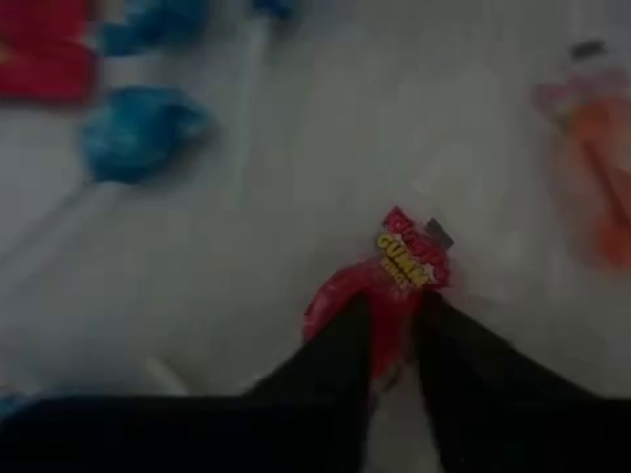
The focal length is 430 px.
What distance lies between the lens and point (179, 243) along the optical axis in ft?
0.400

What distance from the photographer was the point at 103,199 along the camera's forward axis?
12.6 cm

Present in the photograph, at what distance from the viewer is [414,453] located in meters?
0.107

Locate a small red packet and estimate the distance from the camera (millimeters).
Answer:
(398, 263), 103 millimeters

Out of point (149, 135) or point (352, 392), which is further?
point (149, 135)

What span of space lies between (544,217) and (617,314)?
0.103ft

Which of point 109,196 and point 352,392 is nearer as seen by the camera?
point 352,392

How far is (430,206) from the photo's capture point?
0.371 ft

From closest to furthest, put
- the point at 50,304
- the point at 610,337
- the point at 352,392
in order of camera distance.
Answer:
the point at 352,392 < the point at 610,337 < the point at 50,304

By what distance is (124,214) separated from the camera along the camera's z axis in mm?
125

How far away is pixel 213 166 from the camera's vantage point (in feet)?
0.402

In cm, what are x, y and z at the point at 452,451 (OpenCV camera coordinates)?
(2.5, 3.9, 7.4)

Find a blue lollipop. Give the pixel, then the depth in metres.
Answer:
[140, 132], 0.108 metres

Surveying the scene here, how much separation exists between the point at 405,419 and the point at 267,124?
89 mm

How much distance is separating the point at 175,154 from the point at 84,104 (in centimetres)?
3.5

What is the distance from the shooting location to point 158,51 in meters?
0.125

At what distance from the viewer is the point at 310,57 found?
12.2 centimetres

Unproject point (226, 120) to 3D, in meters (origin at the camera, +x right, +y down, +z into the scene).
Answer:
(-0.025, -0.033, 0.123)

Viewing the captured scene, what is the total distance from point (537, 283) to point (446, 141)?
4.5 centimetres
